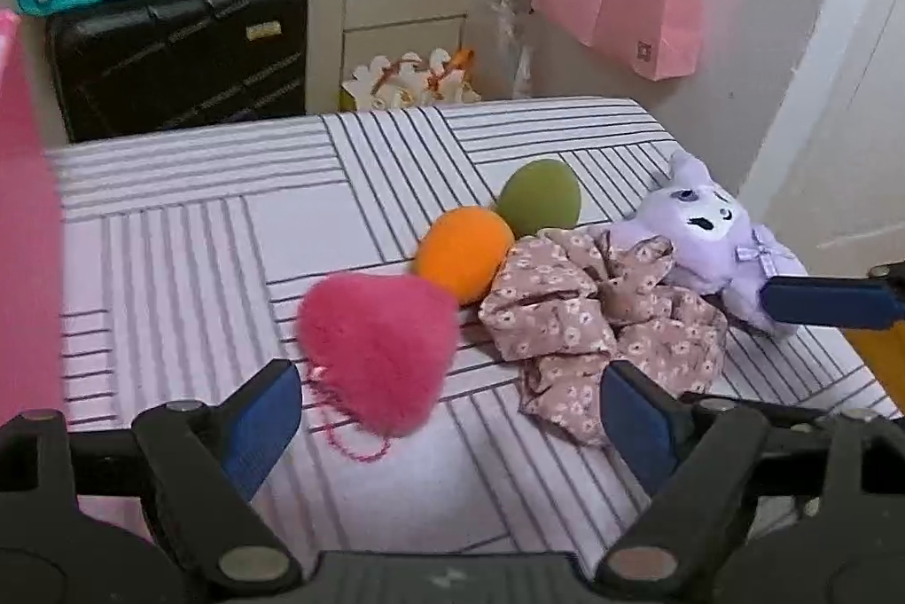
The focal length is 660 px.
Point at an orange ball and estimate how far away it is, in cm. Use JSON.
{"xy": [463, 248], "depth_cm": 26.1}
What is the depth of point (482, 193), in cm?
33.9
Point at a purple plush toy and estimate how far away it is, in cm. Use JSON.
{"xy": [729, 256], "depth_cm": 28.5}
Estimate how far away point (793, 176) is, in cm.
83.5
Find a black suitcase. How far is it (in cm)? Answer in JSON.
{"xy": [216, 48], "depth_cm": 77.7}
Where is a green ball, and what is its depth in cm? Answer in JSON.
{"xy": [542, 196], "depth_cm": 29.2}
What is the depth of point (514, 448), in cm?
23.3
